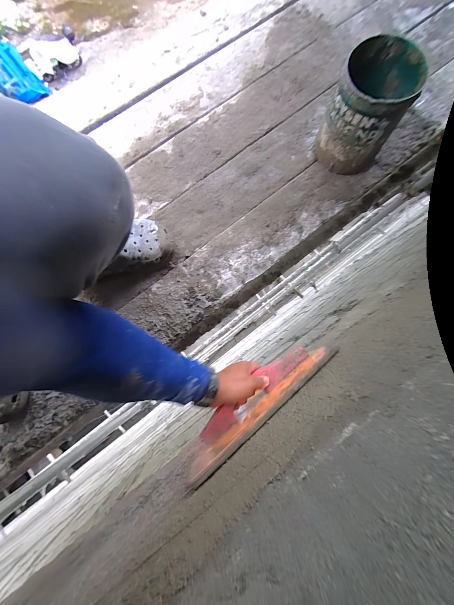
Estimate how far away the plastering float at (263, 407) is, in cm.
45.6
